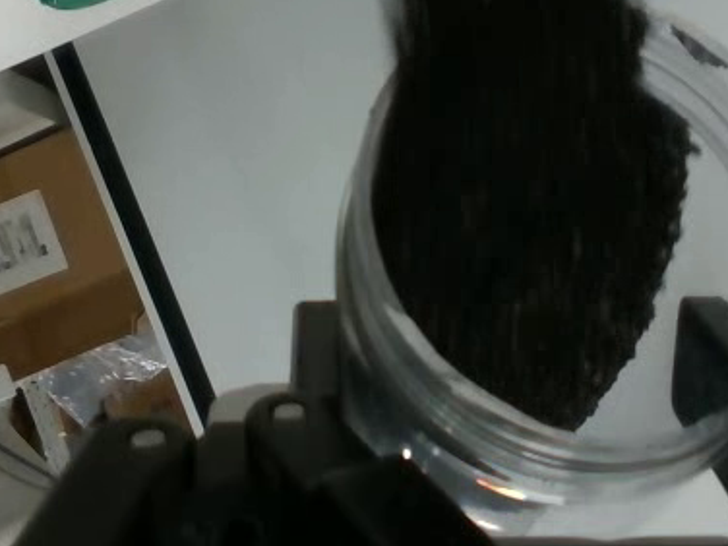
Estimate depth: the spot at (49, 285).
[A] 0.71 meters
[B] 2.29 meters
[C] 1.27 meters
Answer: [C]
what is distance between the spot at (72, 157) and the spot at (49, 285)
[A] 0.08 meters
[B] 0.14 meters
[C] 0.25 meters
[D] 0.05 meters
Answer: [B]
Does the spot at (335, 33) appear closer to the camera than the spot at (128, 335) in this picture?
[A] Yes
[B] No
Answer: [A]
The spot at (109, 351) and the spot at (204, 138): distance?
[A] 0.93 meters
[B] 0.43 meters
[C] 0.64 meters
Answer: [B]
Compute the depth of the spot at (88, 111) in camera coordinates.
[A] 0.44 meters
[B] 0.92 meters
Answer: [B]
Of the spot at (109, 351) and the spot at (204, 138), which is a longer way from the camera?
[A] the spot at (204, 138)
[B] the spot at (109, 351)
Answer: [B]
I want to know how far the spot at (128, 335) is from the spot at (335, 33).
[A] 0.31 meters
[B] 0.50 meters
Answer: [B]
